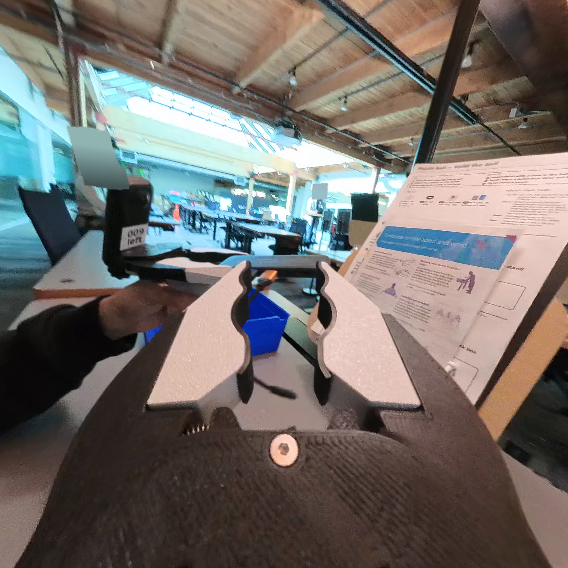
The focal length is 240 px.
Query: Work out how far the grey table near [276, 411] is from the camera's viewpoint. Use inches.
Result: 16.4 in
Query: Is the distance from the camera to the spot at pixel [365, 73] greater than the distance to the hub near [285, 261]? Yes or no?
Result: yes
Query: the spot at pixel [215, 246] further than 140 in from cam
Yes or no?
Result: yes
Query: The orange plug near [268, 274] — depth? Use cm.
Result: 23.0 cm
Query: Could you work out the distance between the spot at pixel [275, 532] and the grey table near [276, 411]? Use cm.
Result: 41.8 cm
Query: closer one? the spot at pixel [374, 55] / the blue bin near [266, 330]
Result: the blue bin near [266, 330]
